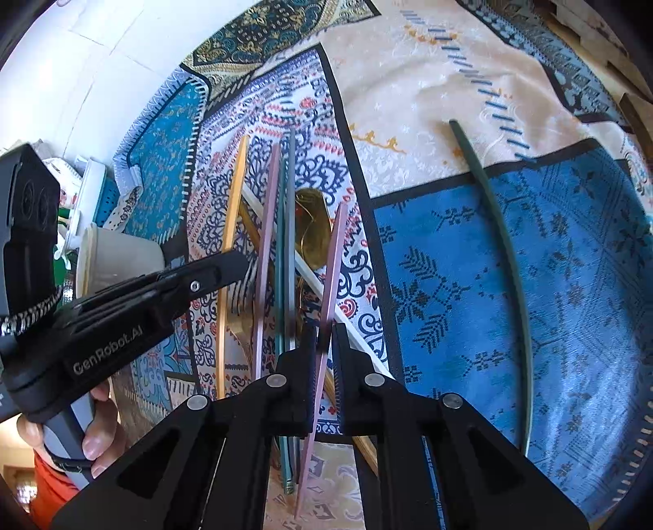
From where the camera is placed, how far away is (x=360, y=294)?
136 mm

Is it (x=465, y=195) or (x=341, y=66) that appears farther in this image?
(x=341, y=66)

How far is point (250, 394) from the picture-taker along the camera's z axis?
70 mm

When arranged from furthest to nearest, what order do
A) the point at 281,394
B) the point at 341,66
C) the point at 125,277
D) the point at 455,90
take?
the point at 125,277
the point at 341,66
the point at 455,90
the point at 281,394

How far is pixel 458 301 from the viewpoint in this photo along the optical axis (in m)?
0.111

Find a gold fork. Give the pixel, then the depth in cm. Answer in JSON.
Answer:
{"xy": [241, 294], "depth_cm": 17.6}

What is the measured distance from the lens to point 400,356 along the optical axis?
0.121 metres

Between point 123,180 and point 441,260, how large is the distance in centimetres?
44.9

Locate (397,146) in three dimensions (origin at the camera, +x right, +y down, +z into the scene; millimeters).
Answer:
(47, -74, 134)

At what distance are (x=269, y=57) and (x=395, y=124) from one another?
0.682 ft

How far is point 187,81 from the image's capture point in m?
0.250

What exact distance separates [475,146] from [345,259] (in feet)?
0.340

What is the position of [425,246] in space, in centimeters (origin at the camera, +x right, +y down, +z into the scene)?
(5.5, -1.2, 12.3)

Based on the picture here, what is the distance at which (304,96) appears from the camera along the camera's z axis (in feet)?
0.581

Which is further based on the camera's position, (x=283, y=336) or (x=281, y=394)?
(x=283, y=336)

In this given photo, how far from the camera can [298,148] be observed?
6.55 inches

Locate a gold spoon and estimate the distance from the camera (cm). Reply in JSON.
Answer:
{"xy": [314, 228], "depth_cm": 14.7}

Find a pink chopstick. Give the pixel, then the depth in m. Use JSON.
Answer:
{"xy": [333, 268], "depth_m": 0.127}

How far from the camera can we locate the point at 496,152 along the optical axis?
4.15 inches

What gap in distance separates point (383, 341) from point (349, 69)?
0.206 metres
